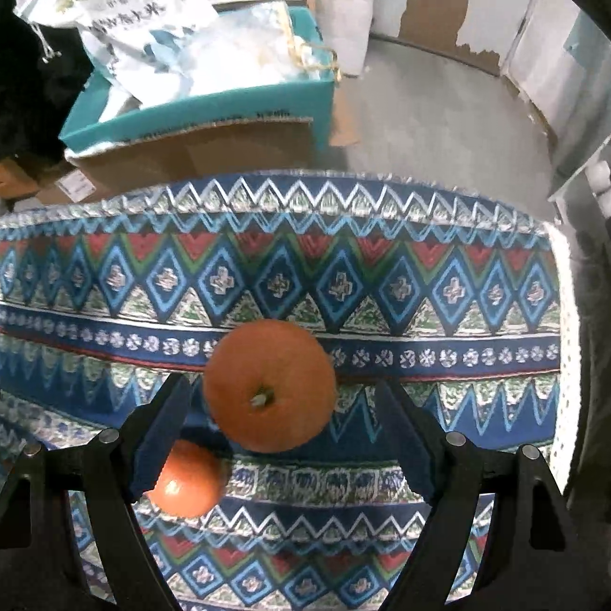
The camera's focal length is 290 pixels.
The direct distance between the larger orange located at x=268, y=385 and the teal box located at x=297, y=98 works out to 29.7cm.
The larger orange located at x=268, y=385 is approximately 6.0cm in width.
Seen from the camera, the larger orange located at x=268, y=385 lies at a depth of 11.5cm.
